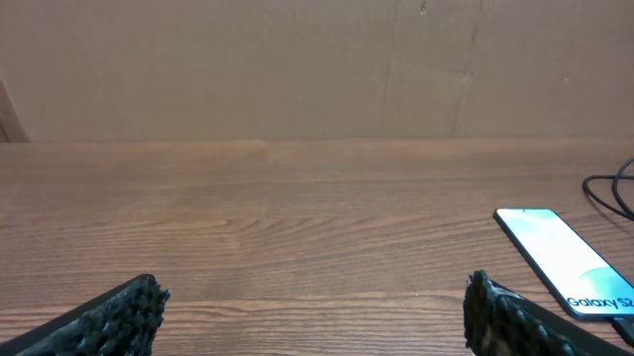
The lateral move that lines the hand up with the phone is 10.1 inches to the right.
Only counting the approach direction, the phone is forward of the fingertip plane by 6.0 inches.
